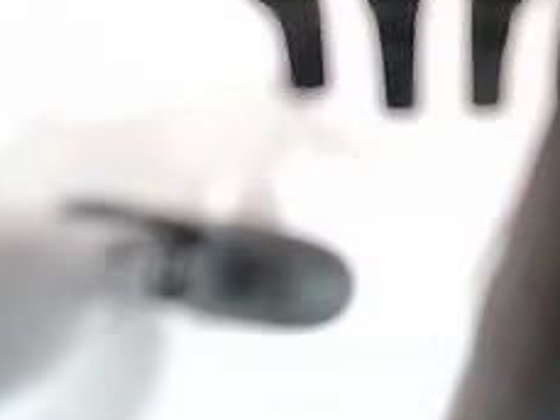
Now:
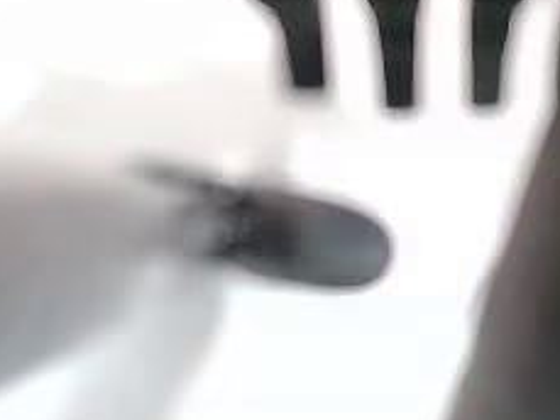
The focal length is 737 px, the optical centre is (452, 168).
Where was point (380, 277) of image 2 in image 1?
[342, 311]
